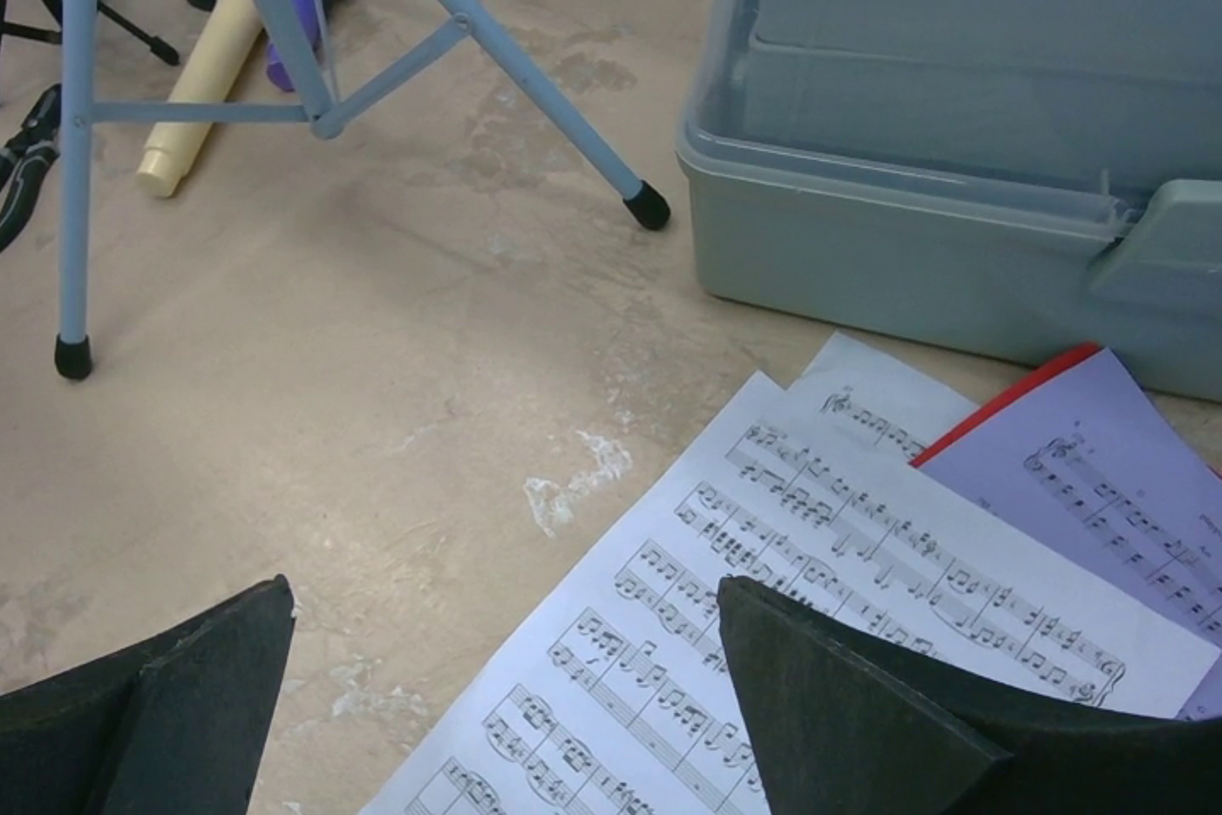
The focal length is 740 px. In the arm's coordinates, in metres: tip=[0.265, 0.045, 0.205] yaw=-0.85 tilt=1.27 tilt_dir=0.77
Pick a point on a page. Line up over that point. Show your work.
Page: at (1075, 466)
Going straight down, the gripper lands at: (576, 731)
Offset right in the image: about 0.229 m
Offset up in the image: about 0.101 m
Image right, in the arm's axes = (cos(yaw), sin(yaw)) = (cos(-0.85), sin(-0.85)) = (0.660, -0.751)
Image up, in the arm's axes = (-sin(yaw), cos(yaw)) = (0.751, 0.660)
Move = offset right * image right + offset up * image up = 0.229 * (0.660, -0.751) + 0.101 * (0.751, 0.660) = (0.227, -0.105) m
Target = tip + move = (0.265, 0.045) + (0.227, -0.105) = (0.492, -0.060) m
Distance to move = sqrt(0.227^2 + (-0.105)^2) = 0.250 m
Lined up to begin with (within 0.02 m)? 0.250 >= 0.02, so no
